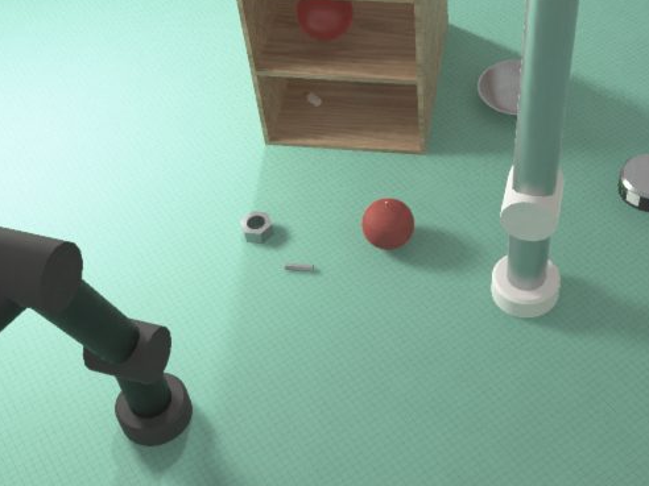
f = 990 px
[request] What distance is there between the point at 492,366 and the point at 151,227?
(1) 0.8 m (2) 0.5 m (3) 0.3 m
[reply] (2)
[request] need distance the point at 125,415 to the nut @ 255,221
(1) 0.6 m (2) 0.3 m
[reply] (2)
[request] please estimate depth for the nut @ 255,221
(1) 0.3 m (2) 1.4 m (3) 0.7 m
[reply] (2)
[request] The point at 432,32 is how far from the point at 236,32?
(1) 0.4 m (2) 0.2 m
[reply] (1)
